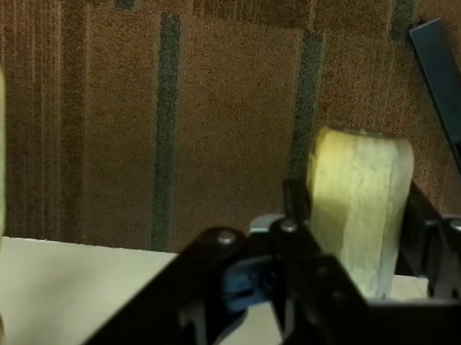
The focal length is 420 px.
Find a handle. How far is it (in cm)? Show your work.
Location: (359, 176)
Opposite edges: (310, 204), (402, 221)
Apparent size = √((402 − 310)² + (221 − 204)²) = 94 px
Real size ≈ 3.2 cm
Depth = focal length × real size ÷ apparent size = 420 × 3.2 ÷ 94 = 14.3 cm
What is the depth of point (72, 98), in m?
1.018
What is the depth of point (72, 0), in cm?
97.2
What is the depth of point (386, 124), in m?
1.024
